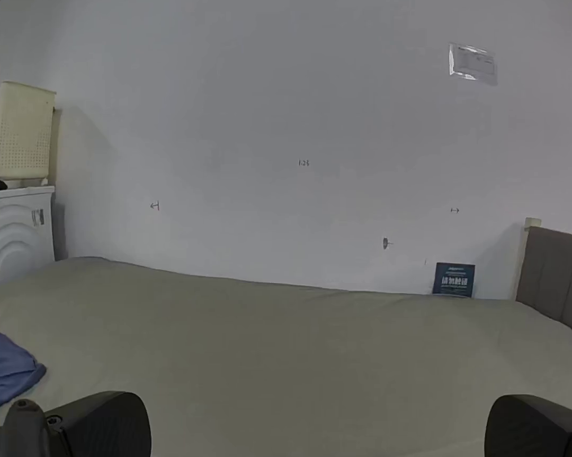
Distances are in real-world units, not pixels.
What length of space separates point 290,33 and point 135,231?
1086mm

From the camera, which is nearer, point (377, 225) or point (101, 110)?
point (377, 225)

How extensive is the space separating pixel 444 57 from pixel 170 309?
1354 mm

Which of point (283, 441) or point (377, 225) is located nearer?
point (283, 441)

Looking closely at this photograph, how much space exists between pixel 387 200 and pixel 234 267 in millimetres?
664

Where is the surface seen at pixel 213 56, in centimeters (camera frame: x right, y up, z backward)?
(-32.5, 73.2, -114.1)

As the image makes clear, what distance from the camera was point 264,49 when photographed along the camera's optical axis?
110.4 centimetres

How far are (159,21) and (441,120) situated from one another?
1.352 metres

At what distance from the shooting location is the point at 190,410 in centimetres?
41.3

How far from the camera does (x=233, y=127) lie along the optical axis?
1.161 metres

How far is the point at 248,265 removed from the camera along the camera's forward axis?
3.968 feet

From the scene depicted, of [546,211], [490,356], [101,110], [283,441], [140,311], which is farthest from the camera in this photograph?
[101,110]

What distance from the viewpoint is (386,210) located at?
1.104 m

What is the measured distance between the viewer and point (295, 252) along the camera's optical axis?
1174 millimetres

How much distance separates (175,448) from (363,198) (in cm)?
99.8

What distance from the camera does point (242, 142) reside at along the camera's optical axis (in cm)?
116.3

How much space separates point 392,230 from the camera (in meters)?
1.107

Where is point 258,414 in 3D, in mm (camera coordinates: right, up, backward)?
(-52, -294, -420)

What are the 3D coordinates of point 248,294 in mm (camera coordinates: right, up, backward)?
(-127, -219, -990)

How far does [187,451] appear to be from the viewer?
326 mm

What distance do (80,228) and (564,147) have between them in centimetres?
238.3

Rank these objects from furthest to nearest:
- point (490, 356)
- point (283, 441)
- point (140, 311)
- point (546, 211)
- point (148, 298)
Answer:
point (546, 211) → point (148, 298) → point (140, 311) → point (490, 356) → point (283, 441)
